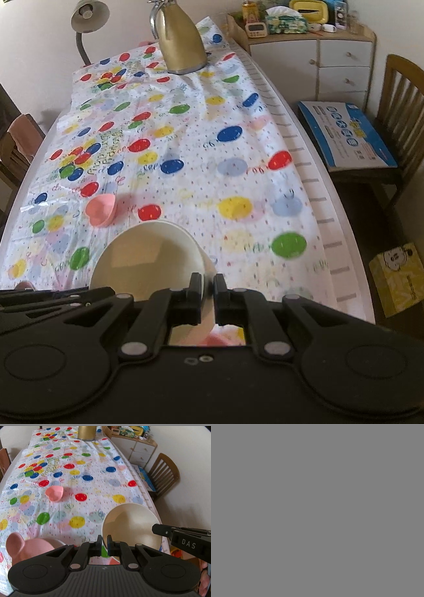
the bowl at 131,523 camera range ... 19.4 centimeters
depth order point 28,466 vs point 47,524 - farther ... point 28,466
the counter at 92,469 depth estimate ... 43.0 centimeters
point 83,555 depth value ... 7.3 centimeters
